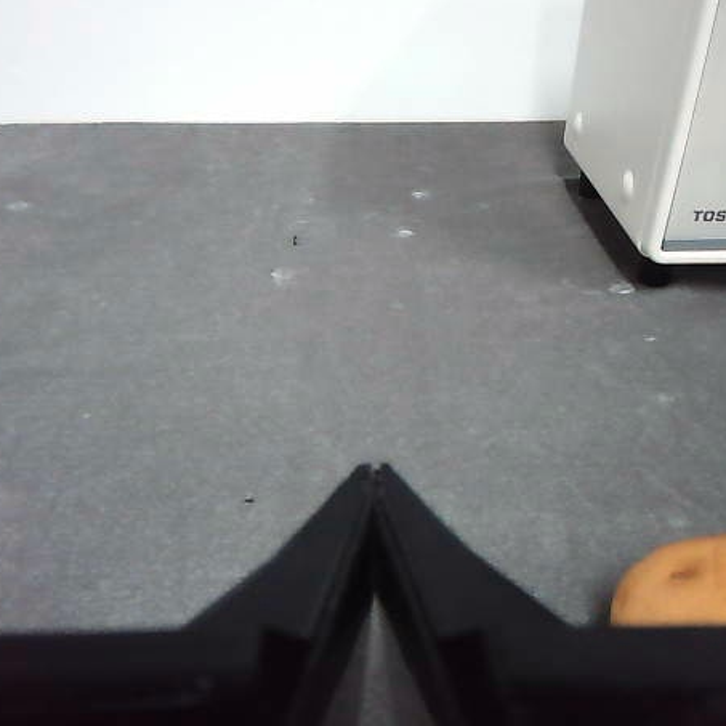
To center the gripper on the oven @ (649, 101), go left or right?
right

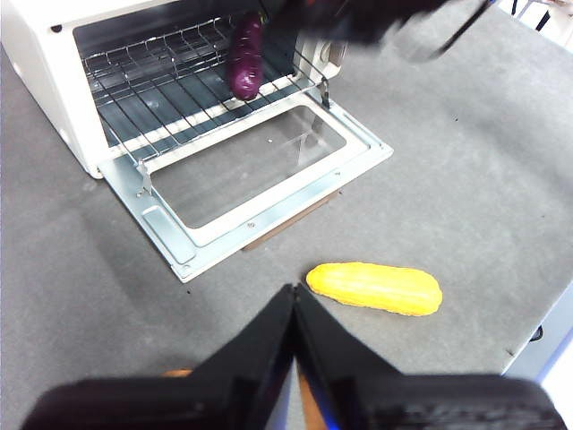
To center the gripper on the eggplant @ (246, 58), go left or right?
left

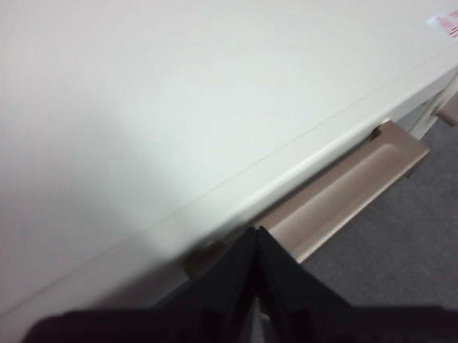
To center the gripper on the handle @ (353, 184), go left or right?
right

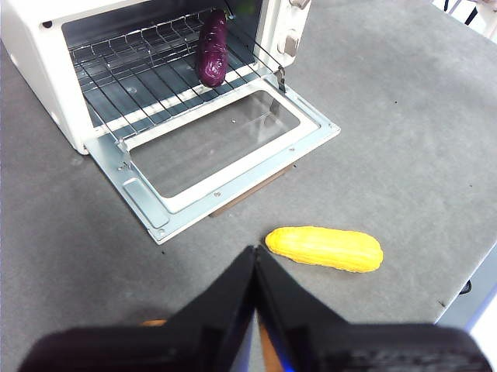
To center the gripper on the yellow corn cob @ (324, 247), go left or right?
right

